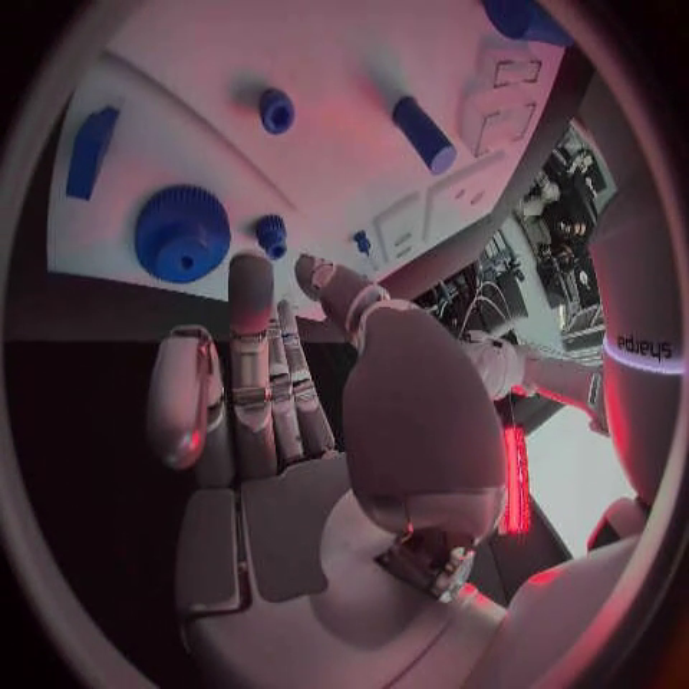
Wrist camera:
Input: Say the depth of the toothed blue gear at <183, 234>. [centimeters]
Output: 7.6 cm.
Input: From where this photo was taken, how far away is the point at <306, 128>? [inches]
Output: 3.0 in.
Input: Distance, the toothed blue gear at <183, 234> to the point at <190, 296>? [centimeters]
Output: 10.7 cm.
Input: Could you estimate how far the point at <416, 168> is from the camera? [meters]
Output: 0.134 m.
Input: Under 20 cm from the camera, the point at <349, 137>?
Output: Yes.
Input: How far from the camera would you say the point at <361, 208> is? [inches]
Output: 6.3 in.
